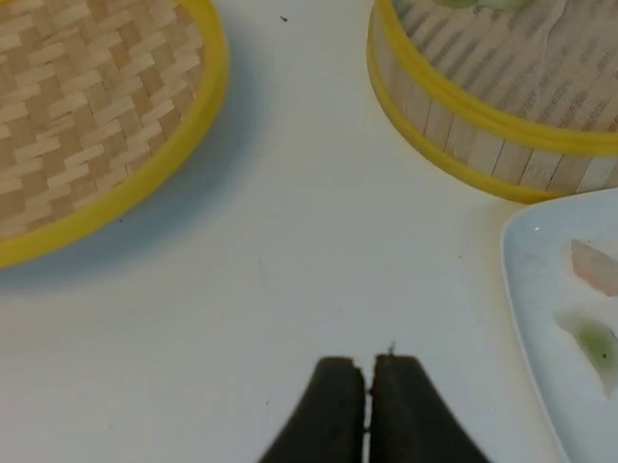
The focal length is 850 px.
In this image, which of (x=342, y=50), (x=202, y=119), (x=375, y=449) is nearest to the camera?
(x=375, y=449)

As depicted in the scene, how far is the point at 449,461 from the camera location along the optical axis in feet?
0.282

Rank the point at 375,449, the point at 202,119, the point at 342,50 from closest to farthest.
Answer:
1. the point at 375,449
2. the point at 202,119
3. the point at 342,50

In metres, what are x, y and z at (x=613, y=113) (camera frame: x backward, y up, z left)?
(-0.567, 0.080, -0.207)

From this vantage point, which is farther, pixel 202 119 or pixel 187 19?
pixel 187 19

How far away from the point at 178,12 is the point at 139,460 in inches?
11.12

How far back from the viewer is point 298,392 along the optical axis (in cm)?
48.6

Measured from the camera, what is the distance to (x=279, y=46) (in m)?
0.629

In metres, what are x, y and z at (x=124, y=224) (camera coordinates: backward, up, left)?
(-0.543, 0.004, 0.116)

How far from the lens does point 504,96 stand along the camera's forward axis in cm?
57.1

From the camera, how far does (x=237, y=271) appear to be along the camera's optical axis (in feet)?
1.726

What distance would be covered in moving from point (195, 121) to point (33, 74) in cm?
16.5

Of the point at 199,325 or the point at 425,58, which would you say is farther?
the point at 425,58

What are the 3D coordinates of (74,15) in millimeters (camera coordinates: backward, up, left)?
(-597, 150, 162)

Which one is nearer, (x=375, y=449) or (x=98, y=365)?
(x=375, y=449)

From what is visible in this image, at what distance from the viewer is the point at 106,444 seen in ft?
1.533

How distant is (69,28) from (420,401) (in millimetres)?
548

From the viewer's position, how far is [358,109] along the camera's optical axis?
599 millimetres

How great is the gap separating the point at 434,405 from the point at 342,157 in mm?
482

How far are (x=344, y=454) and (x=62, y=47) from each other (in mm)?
547

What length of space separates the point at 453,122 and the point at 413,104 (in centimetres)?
3.3

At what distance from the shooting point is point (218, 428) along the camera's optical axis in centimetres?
47.3

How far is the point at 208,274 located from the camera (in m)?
0.524
